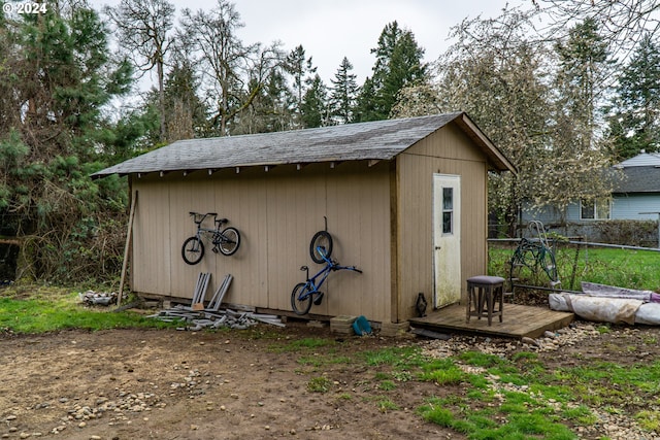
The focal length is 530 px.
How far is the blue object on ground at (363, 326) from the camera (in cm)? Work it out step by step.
Edges: (362, 315), (362, 336)
Real size ≈ 25.3 cm
Size in the image = 336 - 315 = 21 px
Distance from the camera = focal length * real size / size in the image = 530 * 25.3 / 21 = 638.5 cm
